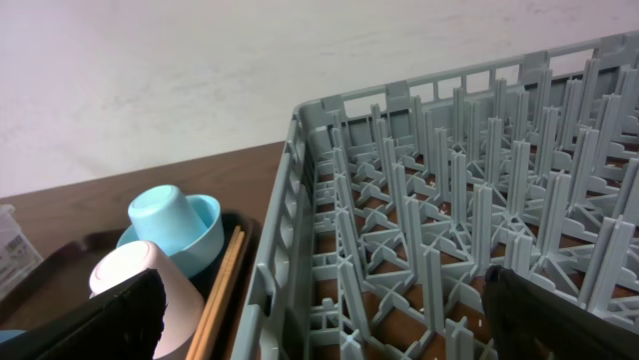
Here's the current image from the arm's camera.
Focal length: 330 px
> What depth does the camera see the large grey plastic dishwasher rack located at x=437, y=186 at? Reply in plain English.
It's roughly 14.9 in from the lens.
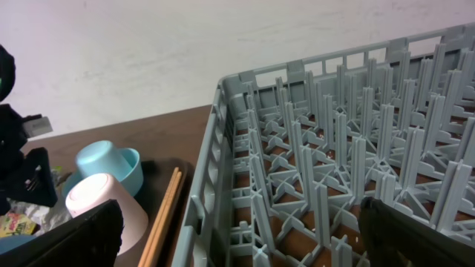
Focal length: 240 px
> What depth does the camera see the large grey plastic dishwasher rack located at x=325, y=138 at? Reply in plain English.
It's roughly 14.7 in from the lens.
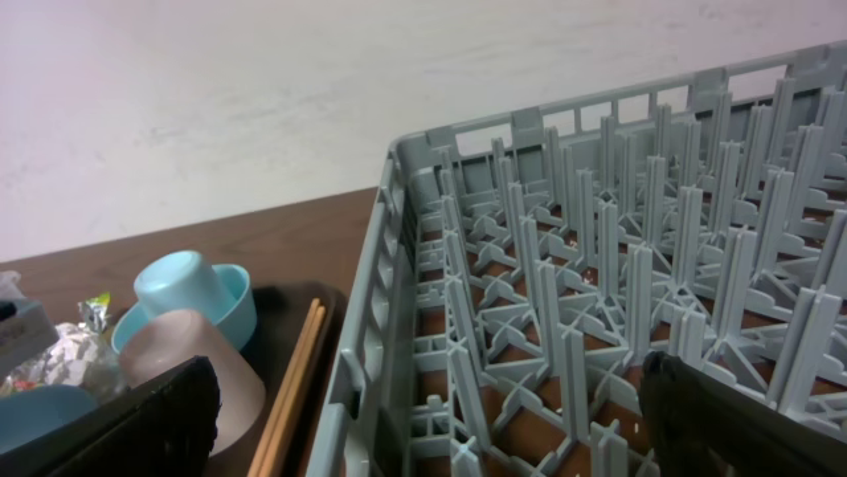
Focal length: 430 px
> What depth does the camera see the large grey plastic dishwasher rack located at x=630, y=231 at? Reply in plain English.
It's roughly 15.6 in from the lens.
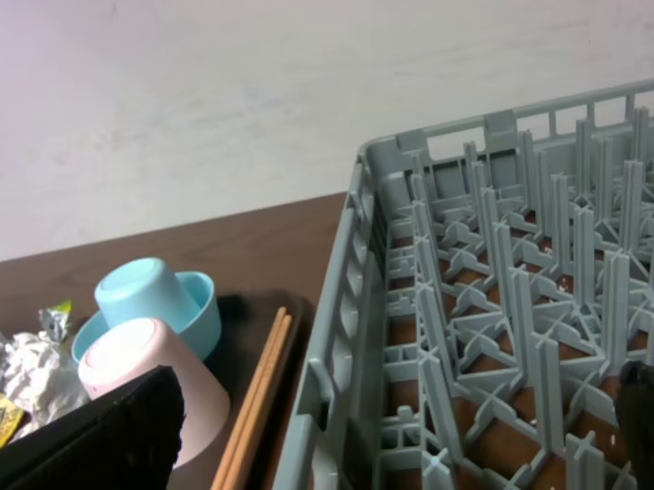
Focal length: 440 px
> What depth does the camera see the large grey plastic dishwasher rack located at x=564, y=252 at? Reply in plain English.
It's roughly 14.4 in from the lens.
